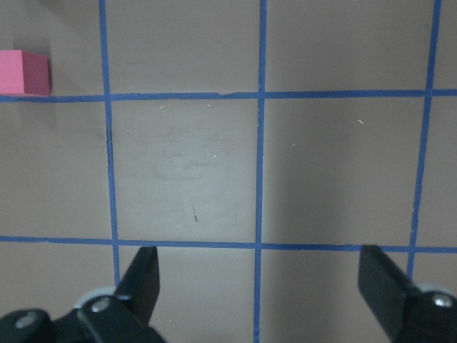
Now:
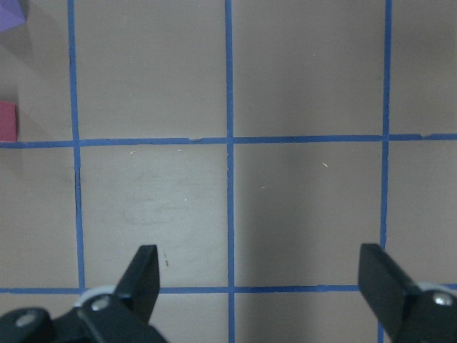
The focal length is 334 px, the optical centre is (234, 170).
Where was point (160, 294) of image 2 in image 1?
[189, 248]
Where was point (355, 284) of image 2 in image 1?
[386, 245]
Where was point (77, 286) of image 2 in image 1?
[110, 237]
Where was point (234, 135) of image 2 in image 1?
[266, 90]
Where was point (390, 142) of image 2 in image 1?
[433, 98]
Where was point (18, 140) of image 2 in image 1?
[52, 94]
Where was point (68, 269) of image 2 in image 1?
[102, 221]
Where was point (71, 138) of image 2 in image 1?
[102, 93]
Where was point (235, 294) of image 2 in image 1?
[262, 250]
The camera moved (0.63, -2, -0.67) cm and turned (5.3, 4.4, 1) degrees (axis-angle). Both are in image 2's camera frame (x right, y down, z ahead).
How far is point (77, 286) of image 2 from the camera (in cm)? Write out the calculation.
Match in image 1: (110, 237)
Lens distortion: small
Corrected for the turn = (110, 237) rotated by (-5.3, -4.4, -1) degrees = (78, 275)
Disparity in y = 275 - 286 = -11 px
Pixels from centre = 275 - 170 = 105 px
Depth = (focal length * move down - pixels from centre * move ahead) / disparity = (334 * (-2) - 105 * (-0.67)) / (-11) = (-668 - (-70.35)) / (-11) = -597.65 / (-11) = 54.3 cm
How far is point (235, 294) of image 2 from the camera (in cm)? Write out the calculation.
Match in image 1: (262, 250)
Lens distortion: small
Corrected for the turn = (262, 250) rotated by (-5.3, -4.4, -1) degrees = (238, 283)
Disparity in y = 283 - 294 = -11 px
Pixels from centre = 283 - 170 = 113 px
Depth = (focal length * move down - pixels from centre * move ahead) / disparity = (334 * (-2) - 113 * (-0.67)) / (-11) = (-668 - (-75.71)) / (-11) = -592.29 / (-11) = 53.8 cm
